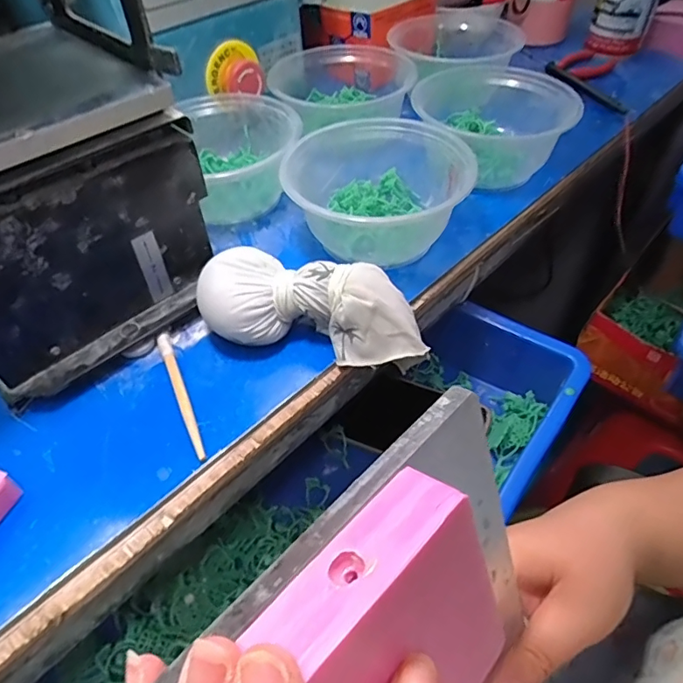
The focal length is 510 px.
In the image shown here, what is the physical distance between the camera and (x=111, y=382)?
1.047 feet

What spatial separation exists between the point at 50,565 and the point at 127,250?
0.174 m

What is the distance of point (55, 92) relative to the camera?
25.2 cm

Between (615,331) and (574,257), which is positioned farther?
(574,257)

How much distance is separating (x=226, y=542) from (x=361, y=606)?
0.291 m

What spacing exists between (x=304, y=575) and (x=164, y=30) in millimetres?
432

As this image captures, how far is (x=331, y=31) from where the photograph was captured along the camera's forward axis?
555 millimetres

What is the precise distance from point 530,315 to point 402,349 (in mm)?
916

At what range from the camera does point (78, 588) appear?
0.240 meters

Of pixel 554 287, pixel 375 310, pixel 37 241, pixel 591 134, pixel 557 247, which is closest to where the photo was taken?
pixel 37 241

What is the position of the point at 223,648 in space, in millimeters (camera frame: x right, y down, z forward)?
(-24, 63, 104)

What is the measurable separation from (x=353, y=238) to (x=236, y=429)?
0.160 metres

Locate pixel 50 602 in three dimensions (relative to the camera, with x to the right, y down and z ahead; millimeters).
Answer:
(-136, 122, 236)

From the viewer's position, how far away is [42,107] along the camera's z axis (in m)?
0.241

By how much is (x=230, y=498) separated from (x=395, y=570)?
0.208 m

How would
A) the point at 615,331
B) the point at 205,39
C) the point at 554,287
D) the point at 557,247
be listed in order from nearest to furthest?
the point at 205,39 < the point at 615,331 < the point at 557,247 < the point at 554,287

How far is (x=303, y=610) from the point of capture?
114 millimetres

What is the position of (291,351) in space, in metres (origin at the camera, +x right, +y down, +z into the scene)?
(-0.032, 0.007, 0.329)

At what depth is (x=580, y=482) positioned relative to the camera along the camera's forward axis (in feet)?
1.550

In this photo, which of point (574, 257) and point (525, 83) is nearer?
point (525, 83)

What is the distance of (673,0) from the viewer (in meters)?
0.605

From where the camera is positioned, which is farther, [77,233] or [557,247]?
[557,247]

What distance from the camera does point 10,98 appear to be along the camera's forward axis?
0.248 m
